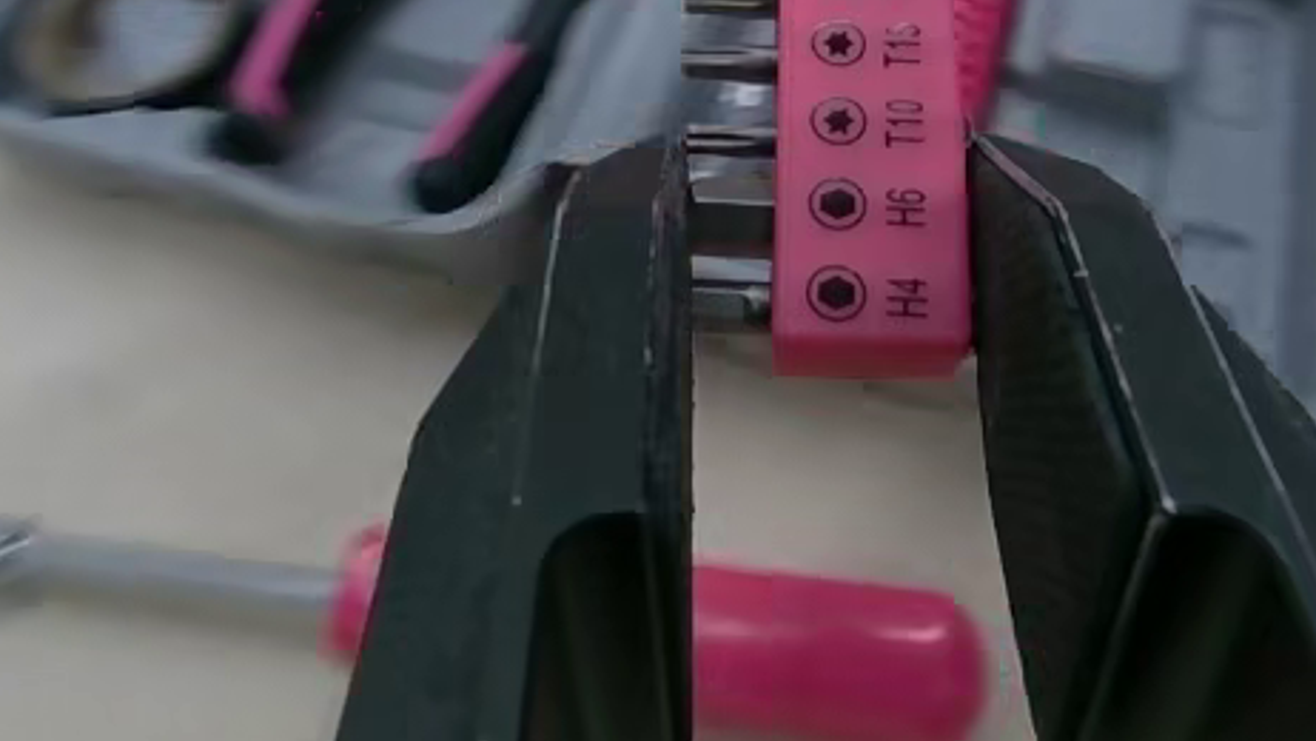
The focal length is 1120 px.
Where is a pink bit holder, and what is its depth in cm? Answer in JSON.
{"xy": [873, 126], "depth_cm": 9.3}
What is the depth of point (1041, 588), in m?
0.07
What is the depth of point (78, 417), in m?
0.18
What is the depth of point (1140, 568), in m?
0.06
